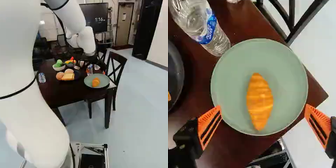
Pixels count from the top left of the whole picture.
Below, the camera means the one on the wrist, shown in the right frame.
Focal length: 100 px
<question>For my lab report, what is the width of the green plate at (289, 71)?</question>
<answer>~25.6 centimetres</answer>
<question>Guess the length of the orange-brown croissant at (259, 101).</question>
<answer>~13.8 centimetres</answer>
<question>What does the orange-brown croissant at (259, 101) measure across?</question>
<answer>~6.4 centimetres</answer>
